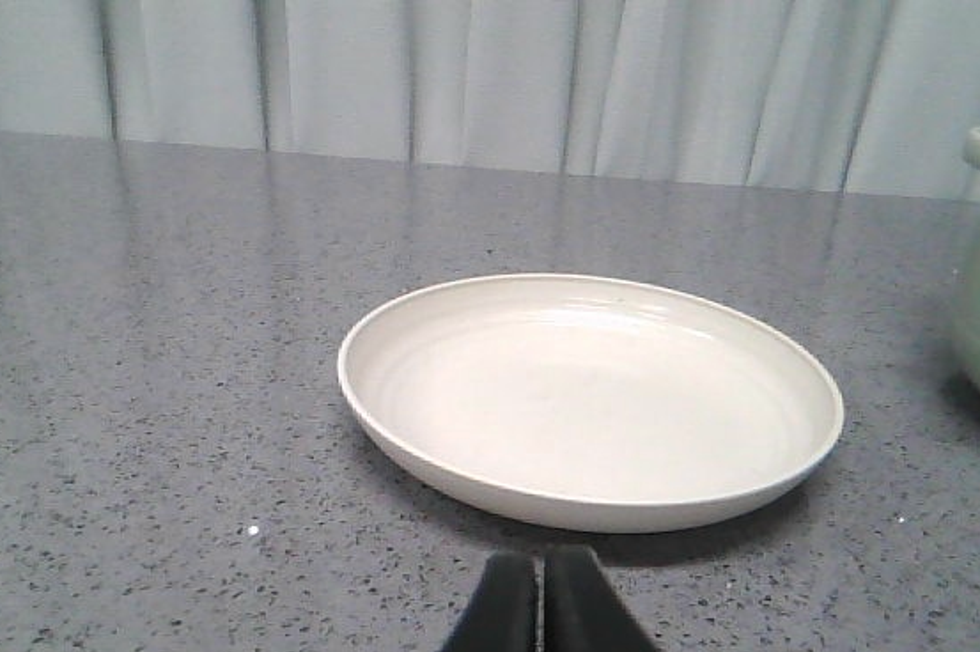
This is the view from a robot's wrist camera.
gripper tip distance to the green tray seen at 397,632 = Not in frame.
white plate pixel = 591,399
